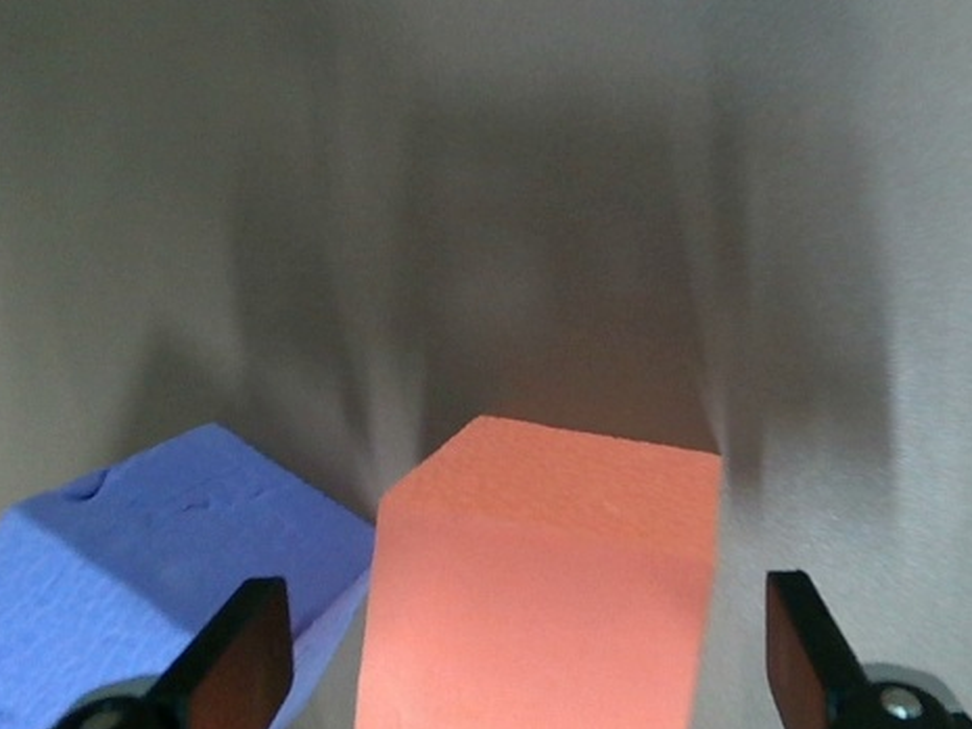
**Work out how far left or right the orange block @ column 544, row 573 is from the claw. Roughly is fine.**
Right by 4 mm.

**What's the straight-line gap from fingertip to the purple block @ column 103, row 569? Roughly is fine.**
80 mm.

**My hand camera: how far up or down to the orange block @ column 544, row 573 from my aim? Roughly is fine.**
Up by 16 mm.

